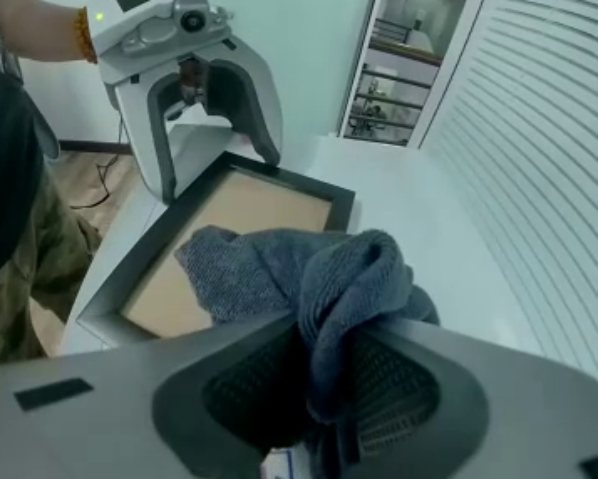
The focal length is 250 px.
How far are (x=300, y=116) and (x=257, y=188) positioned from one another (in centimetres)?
141.0

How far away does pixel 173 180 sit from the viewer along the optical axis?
15.6 centimetres

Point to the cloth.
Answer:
[297, 270]

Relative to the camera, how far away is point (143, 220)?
0.167m

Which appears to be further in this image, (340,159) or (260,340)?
(340,159)

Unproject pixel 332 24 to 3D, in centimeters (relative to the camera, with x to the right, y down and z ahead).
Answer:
(14.9, -109.2, 99.2)

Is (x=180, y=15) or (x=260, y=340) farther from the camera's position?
(x=180, y=15)

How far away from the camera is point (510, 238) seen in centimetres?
32.7

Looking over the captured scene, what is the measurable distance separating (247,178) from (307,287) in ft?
0.421

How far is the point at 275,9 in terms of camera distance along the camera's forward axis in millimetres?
926

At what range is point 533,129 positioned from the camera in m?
0.263

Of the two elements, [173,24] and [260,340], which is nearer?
[260,340]

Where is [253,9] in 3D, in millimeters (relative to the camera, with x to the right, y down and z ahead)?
(-258, -1106, 921)

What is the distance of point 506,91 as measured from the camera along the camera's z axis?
29.5cm

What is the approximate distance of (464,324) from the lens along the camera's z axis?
162 millimetres

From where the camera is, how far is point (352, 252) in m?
0.097

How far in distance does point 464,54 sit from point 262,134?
518 millimetres

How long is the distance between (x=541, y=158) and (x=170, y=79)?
46.2 centimetres
